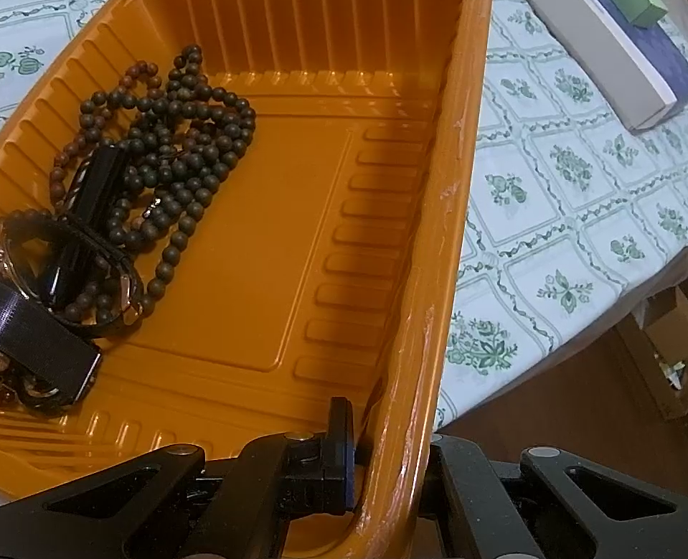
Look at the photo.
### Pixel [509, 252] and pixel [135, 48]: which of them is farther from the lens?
pixel [509, 252]

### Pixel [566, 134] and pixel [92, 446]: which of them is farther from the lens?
pixel [566, 134]

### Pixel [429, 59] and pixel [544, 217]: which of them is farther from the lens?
pixel [544, 217]

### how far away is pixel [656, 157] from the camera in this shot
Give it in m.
0.518 m

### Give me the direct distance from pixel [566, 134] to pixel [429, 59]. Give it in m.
0.245 m

